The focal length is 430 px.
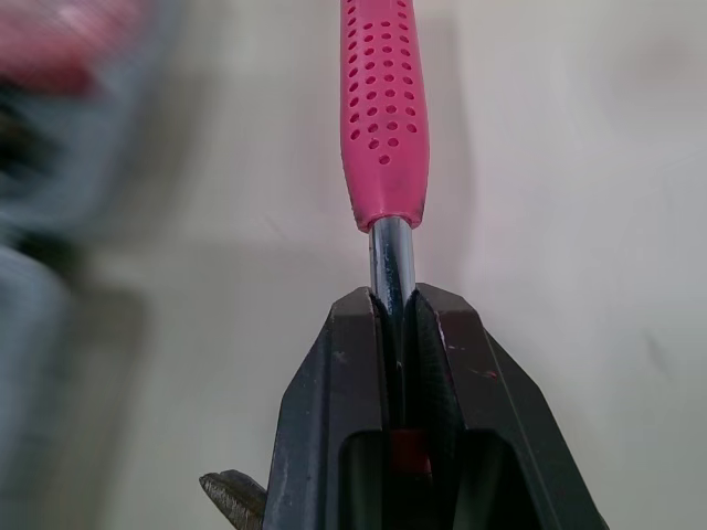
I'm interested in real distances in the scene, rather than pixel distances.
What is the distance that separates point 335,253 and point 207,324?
0.126 ft

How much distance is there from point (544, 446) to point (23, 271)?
11.6 centimetres

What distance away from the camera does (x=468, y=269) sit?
0.381ft

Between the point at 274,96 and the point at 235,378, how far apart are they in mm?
90

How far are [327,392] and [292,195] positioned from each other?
76 mm

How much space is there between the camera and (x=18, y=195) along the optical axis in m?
0.11

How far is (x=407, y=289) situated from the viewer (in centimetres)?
9.2

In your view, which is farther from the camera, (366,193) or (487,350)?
(366,193)

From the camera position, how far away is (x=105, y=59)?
0.13 m

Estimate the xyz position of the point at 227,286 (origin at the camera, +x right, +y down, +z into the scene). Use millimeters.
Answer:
(-34, 5, 117)

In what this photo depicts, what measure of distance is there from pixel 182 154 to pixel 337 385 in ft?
0.33

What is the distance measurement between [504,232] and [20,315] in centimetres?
12.1

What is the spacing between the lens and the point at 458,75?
14.3cm

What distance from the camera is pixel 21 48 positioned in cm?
12.6

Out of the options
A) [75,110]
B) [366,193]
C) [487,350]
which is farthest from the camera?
[75,110]

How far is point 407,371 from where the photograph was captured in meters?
0.08

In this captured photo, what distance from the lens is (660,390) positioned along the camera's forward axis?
4.12 inches

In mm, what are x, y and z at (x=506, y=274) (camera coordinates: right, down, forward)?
(41, 2, 116)

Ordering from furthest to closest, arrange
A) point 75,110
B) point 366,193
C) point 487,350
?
point 75,110
point 366,193
point 487,350

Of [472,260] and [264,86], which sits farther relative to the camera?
[264,86]

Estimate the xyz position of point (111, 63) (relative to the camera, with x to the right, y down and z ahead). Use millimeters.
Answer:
(-74, -62, 130)

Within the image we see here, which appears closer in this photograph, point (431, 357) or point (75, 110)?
point (431, 357)

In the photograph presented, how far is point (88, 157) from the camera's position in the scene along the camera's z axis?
0.391 ft
